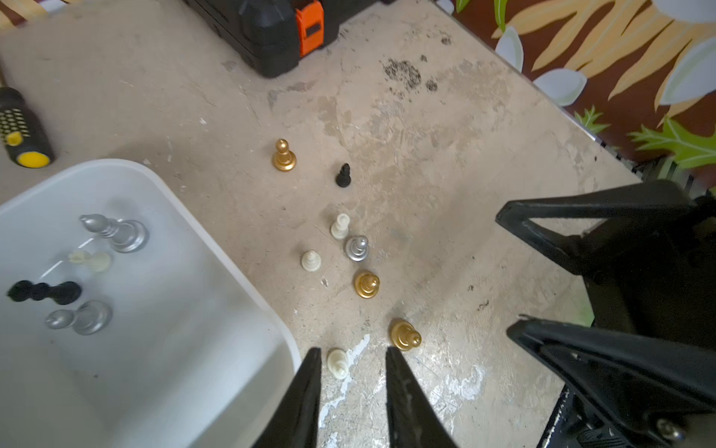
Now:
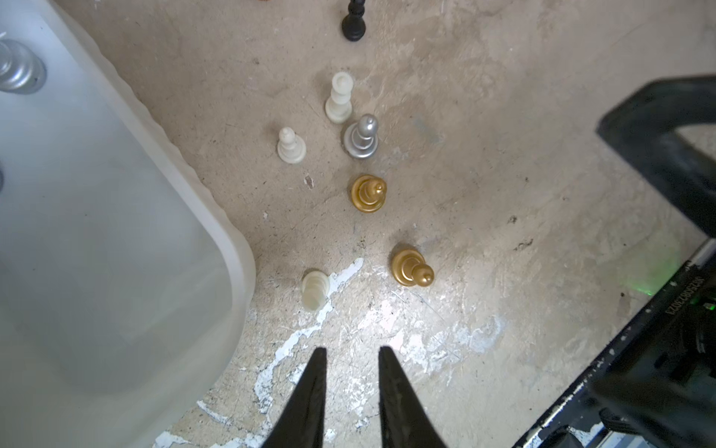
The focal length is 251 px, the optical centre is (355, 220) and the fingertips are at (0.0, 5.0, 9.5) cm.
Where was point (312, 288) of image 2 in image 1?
[335, 364]
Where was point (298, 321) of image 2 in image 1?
[326, 394]
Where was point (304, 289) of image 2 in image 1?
[329, 366]
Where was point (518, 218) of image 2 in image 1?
[474, 286]
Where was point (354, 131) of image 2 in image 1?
[352, 244]
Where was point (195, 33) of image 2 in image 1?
[244, 197]
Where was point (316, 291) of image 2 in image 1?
[338, 366]
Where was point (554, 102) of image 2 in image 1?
[478, 204]
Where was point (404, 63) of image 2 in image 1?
[377, 195]
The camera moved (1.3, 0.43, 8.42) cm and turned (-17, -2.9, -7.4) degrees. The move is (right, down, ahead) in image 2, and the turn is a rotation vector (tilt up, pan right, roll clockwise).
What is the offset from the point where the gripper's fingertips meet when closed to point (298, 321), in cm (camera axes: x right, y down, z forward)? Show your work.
Match in image 1: (326, 394)
Lens distortion: small, but non-square pixels can throw off triangulation
Depth ≈ 17.9 cm
Right of the camera ≈ -4.1 cm
Down from the camera ≈ 6.8 cm
From the fingertips = (right, down, depth) − fingertips = (-4.1, 6.8, 17.9) − (0.0, 5.0, 9.5) = (-4.1, 1.8, 8.4) cm
Would closing now pinch that exact spot? no
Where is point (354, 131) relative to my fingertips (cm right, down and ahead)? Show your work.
Match in image 1: (352, 244)
Lens distortion: small, but non-square pixels can throw off triangulation
Depth ≈ 17.2 cm
Right of the camera ≈ -0.1 cm
Down from the camera ≈ -5.6 cm
From the fingertips = (right, down, depth) − fingertips = (-0.1, -5.6, 17.2) − (0.0, 5.0, 9.5) = (-0.1, -10.6, 7.7) cm
Would closing now pinch that exact spot? no
